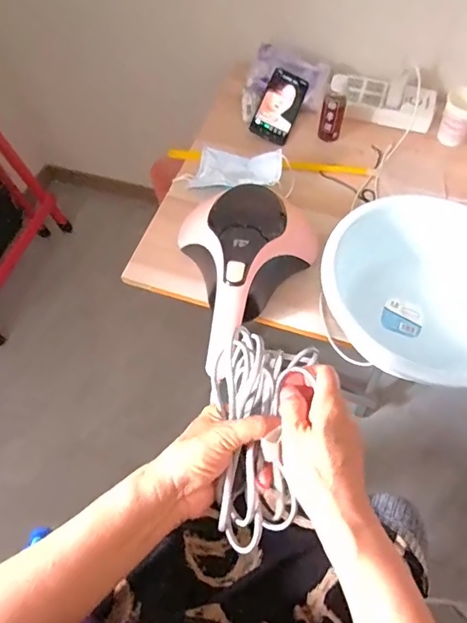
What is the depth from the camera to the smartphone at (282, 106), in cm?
89.3
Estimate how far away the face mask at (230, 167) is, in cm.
78.8
